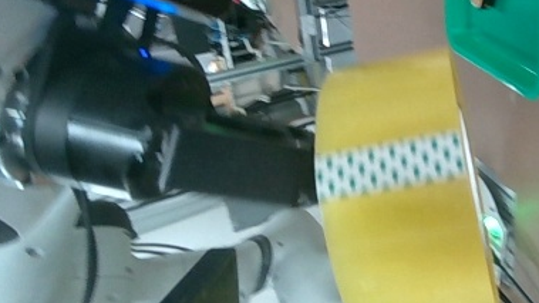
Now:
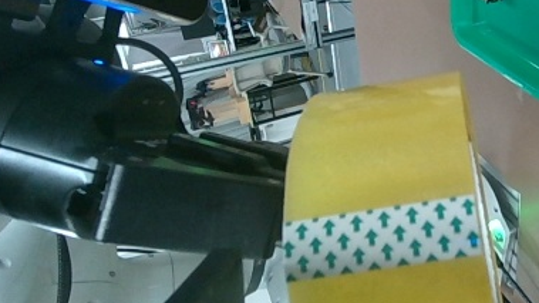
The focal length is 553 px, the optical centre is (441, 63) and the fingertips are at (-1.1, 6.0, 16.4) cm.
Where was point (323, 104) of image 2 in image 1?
[341, 76]
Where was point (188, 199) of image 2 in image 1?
[235, 155]
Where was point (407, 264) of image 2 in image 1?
[410, 186]
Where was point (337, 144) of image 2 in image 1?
[354, 101]
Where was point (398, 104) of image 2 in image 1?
[401, 72]
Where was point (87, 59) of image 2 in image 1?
[134, 51]
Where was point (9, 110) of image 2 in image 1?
[74, 92]
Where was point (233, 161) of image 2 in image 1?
[264, 132]
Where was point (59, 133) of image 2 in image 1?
[118, 109]
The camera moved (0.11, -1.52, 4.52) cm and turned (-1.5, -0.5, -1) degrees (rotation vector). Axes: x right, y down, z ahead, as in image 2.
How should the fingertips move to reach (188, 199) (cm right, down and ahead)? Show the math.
In image 1: (235, 155)
Lens distortion: small
With the camera's turn undone = (235, 155) rotated by (1.5, 0.5, 1) degrees = (240, 136)
Shift in y = 136 − 199 = -63 px
Pixels from centre = 136 − 63 = 73 px
Depth = (focal length × move down − pixels from centre × move ahead) / shift = (553 × (-1.52) − 73 × 4.52) / (-63) = (-840.56 − 329.96) / (-63) = -1170.52 / (-63) = 18.6 cm
Right of the camera = (x − centre x) × depth / focal length = (188 − 441) × 18.6 / 553 = -8.5 cm
Down from the camera = (y − centre y) × depth / focal length = (199 − 63) × 18.6 / 553 = 4.6 cm
Offset = (right, down, depth) − fingertips = (-8.5, 4.6, 18.6) − (-1.1, 6.0, 16.4) = (-7.4, -1.4, 2.2) cm
Between the fingers? no
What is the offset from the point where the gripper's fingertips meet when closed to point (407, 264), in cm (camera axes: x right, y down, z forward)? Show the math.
In image 1: (410, 186)
Lens distortion: small
With the camera's turn undone = (410, 186) rotated by (1.5, 0.5, 1) degrees = (413, 170)
Shift in y = 170 − 264 = -94 px
Pixels from centre = 170 − 63 = 107 px
Depth = (focal length × move down − pixels from centre × move ahead) / shift = (553 × (-1.52) − 107 × 4.52) / (-94) = (-840.56 − 483.64) / (-94) = -1324.2 / (-94) = 14.1 cm
Right of the camera = (x − centre x) × depth / focal length = (407 − 441) × 14.1 / 553 = -0.9 cm
Down from the camera = (y − centre y) × depth / focal length = (264 − 63) × 14.1 / 553 = 5.1 cm
Offset = (right, down, depth) − fingertips = (-0.9, 5.1, 14.1) − (-1.1, 6.0, 16.4) = (0.2, -0.9, -2.3) cm
Between the fingers? maybe
